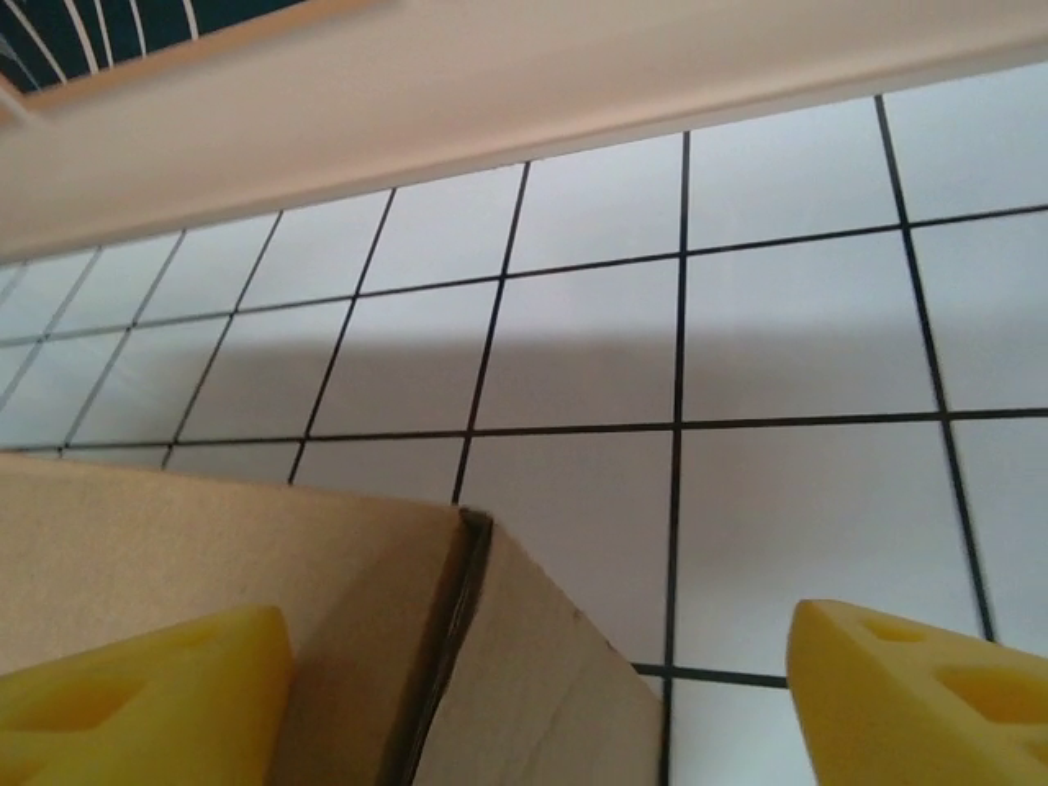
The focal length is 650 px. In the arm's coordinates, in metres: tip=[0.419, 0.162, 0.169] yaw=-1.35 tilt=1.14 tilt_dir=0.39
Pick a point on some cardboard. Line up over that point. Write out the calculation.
Cardboard: pixel (212, 539)
Where the gripper would land: (698, 773)
Error right in the image ≈ -0.060 m
Error up in the image ≈ 0.022 m
Image right, in the arm's axes = (cos(yaw), sin(yaw)) = (cos(-1.35), sin(-1.35)) = (0.219, -0.976)
Image up, in the arm's axes = (-sin(yaw), cos(yaw)) = (0.976, 0.219)
Move = error right · image right + error up · image up = -0.060 · (0.219, -0.976) + 0.022 · (0.976, 0.219) = (0.008, 0.063) m
New position = tip + move = (0.419, 0.162) + (0.008, 0.063) = (0.427, 0.225) m
Length of the move = √(0.008² + 0.063²) = 0.064 m
Lined up to begin with (within 0.02 m)? 0.064 ≥ 0.02, so no
